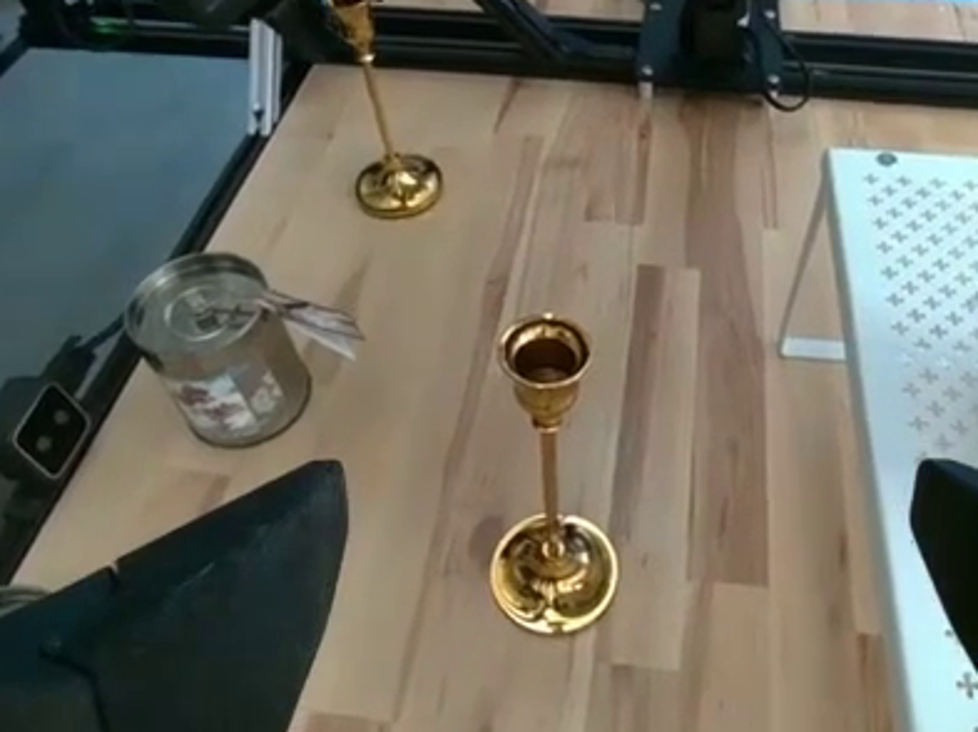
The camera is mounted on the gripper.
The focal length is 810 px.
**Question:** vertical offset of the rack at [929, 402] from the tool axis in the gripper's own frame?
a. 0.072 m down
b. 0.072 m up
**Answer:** a. 0.072 m down

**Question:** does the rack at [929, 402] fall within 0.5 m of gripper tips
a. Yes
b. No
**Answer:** a. Yes

